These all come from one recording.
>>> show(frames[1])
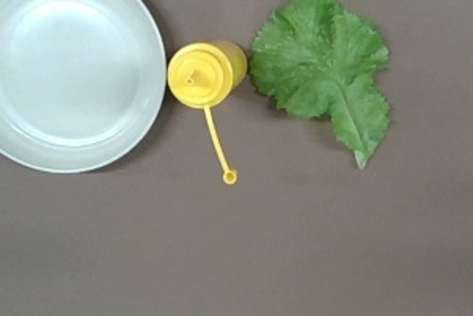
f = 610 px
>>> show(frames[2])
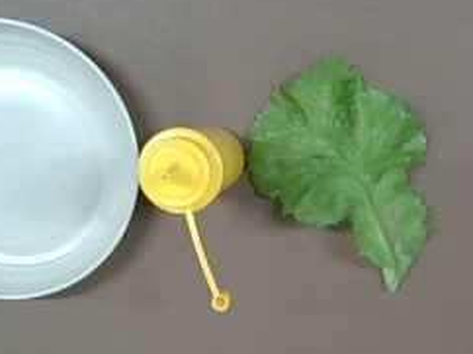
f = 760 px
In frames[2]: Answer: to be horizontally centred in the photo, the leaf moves left.
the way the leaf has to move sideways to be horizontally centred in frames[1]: left.
